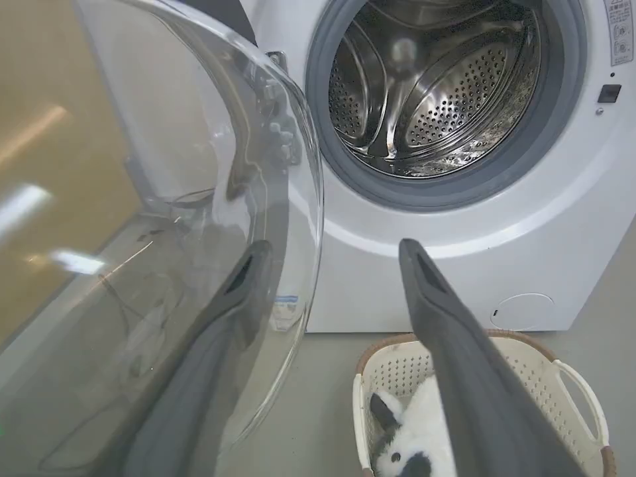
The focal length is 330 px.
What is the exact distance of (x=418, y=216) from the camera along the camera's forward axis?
1.649ft

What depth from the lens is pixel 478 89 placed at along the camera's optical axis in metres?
0.684

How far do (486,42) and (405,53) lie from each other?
0.168m

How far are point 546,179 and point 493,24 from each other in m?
0.368

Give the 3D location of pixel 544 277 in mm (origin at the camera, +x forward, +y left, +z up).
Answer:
(533, -390, -69)

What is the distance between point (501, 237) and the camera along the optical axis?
0.498m

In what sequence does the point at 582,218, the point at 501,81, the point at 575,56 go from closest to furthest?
the point at 575,56, the point at 582,218, the point at 501,81

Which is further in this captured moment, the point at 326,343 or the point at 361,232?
the point at 326,343

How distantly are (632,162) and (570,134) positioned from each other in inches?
3.66

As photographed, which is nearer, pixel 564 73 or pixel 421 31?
pixel 564 73

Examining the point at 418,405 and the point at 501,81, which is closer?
the point at 418,405

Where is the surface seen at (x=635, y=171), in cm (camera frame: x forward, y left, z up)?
(40.0, -43.4, 9.1)

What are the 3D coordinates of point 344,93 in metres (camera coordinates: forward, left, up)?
(0.751, -0.060, 0.341)

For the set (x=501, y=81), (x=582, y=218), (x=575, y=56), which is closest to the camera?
(x=575, y=56)

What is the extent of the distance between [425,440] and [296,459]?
9.13 inches

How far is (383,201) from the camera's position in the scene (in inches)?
19.48

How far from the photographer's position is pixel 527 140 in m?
0.425

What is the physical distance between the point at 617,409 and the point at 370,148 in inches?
28.53

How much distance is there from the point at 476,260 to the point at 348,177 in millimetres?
254

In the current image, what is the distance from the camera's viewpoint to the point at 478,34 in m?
0.622

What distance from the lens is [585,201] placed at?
17.17 inches

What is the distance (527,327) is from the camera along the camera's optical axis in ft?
2.030

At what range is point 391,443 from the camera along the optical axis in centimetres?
44.4
